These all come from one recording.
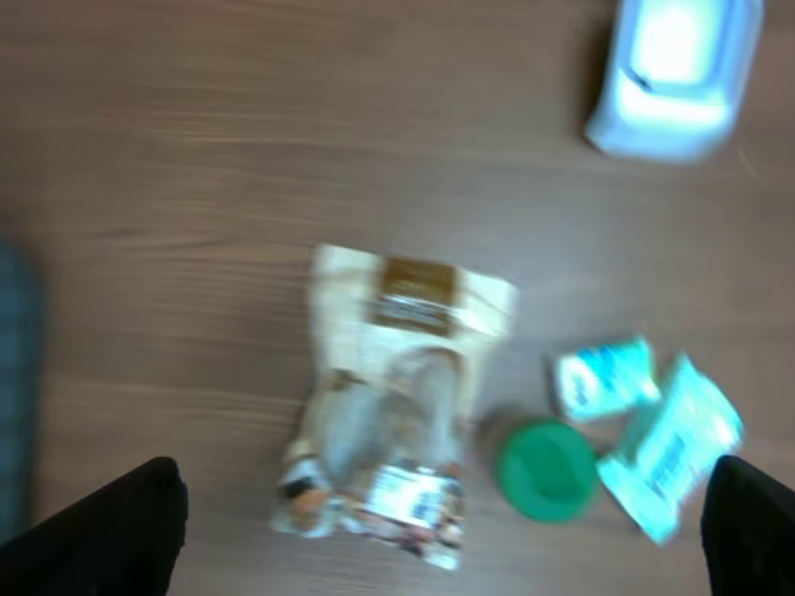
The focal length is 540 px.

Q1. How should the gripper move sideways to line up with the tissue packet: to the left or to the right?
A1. Right

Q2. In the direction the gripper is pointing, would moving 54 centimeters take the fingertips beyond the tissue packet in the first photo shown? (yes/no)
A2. Yes

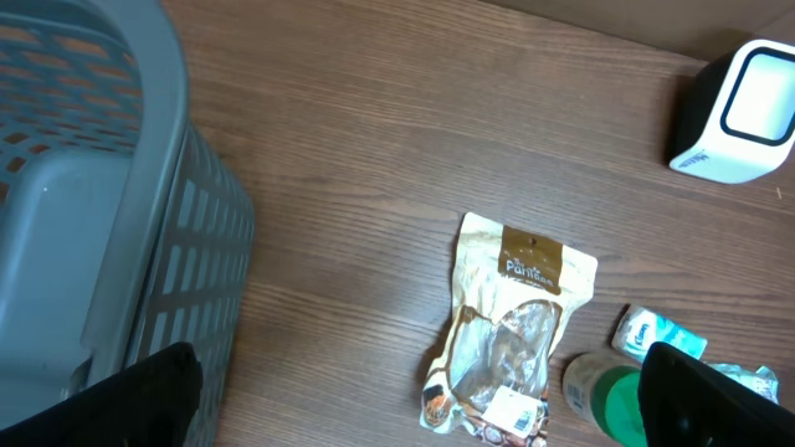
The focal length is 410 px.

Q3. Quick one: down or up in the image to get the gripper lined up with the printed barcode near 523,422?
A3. Down

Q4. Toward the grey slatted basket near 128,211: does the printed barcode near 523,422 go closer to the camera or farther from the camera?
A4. Closer

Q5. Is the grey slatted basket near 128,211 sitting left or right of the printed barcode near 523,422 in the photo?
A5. Left

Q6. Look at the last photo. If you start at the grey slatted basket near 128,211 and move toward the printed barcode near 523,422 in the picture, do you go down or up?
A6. Down

